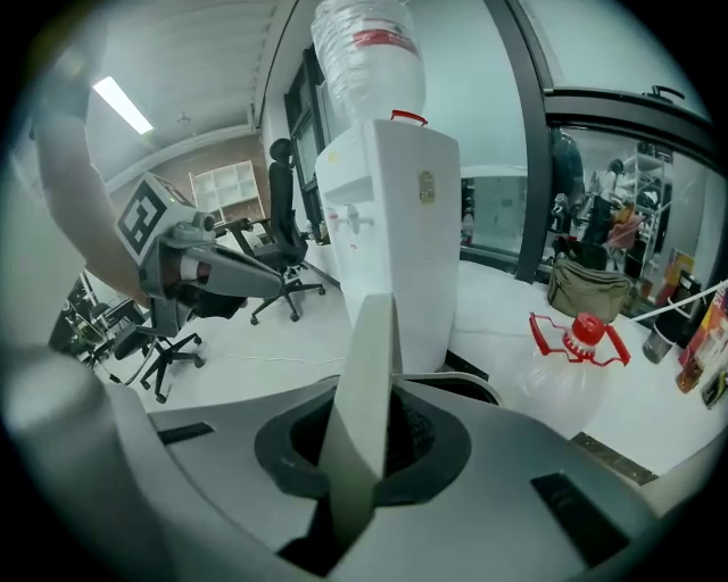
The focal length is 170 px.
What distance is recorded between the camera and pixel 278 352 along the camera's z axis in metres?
0.950

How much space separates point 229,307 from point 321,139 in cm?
194.8

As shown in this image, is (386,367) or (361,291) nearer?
(386,367)

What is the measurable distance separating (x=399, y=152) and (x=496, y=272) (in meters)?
0.650

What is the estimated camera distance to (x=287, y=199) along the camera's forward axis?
42.37 inches

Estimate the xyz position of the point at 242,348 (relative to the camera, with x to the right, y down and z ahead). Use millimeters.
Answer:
(-867, 393, 1001)

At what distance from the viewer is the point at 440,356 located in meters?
0.669

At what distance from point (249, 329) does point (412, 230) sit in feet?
4.632

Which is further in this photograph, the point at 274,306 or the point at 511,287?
the point at 274,306

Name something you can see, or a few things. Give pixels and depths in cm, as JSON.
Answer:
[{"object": "handle", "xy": [364, 385], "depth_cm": 7.5}]

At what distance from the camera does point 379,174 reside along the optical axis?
0.851ft

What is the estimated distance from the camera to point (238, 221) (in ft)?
2.978

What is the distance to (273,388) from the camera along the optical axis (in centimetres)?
73.5

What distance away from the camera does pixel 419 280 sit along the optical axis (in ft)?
1.319

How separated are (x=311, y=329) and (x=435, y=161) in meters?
1.117

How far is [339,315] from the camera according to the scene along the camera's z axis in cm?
122.4

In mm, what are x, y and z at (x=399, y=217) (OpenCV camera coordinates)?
(60, -141, 308)

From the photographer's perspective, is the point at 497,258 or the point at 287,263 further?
the point at 287,263
